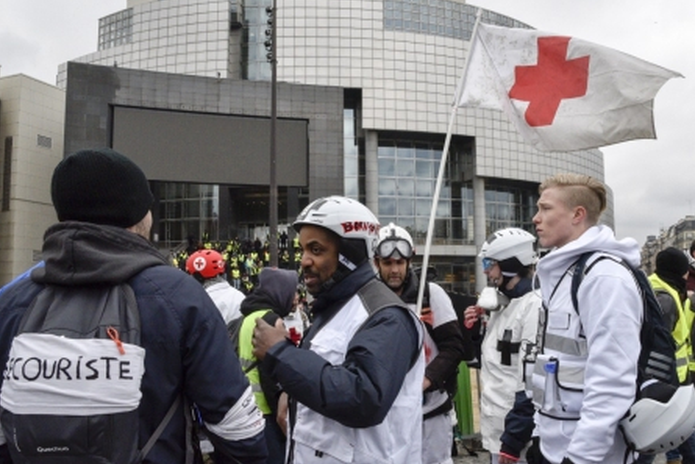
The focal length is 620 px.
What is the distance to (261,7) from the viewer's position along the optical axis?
159 ft

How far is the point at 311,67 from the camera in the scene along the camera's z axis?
46.1m

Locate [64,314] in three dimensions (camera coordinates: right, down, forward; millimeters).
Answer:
(-750, 220, 1689)

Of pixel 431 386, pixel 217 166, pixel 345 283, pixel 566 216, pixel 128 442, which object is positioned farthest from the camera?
pixel 217 166

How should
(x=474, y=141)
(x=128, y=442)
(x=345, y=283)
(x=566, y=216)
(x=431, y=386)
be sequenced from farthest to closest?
(x=474, y=141) → (x=431, y=386) → (x=566, y=216) → (x=345, y=283) → (x=128, y=442)

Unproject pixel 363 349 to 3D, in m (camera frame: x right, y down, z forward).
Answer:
(0.06, 0.41, 2.14)

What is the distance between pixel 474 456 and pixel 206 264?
383 cm

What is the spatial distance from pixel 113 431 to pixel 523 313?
320cm

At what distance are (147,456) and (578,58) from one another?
4.79 meters

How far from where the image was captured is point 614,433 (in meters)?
2.32

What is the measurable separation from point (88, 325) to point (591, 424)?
1790 mm

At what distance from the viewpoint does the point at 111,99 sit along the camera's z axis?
37987mm

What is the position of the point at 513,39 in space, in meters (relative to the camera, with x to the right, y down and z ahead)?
(1.49, -1.73, 5.49)

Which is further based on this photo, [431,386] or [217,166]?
[217,166]

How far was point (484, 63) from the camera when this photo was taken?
5.66m

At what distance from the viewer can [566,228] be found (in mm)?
2867

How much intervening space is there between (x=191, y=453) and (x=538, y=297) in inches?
116

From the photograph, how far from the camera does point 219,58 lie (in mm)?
46451

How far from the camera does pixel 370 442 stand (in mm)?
2236

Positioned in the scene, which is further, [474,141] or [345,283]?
[474,141]

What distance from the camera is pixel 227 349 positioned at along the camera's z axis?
187cm

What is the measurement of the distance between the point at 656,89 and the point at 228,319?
163 inches

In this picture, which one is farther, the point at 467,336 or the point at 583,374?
the point at 467,336
